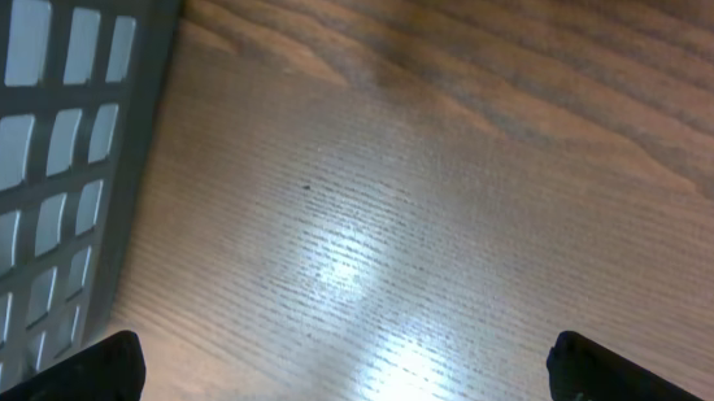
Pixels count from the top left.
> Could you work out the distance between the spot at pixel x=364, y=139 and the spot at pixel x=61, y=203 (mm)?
about 134 millimeters
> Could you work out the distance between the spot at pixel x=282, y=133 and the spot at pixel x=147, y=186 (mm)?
about 90 millimeters
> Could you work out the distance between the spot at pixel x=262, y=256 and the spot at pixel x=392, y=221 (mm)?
about 77 millimeters
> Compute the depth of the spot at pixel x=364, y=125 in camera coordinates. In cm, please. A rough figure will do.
about 21 centimeters
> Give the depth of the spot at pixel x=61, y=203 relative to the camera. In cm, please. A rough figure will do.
about 17 centimeters
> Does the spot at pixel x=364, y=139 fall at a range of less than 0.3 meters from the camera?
yes
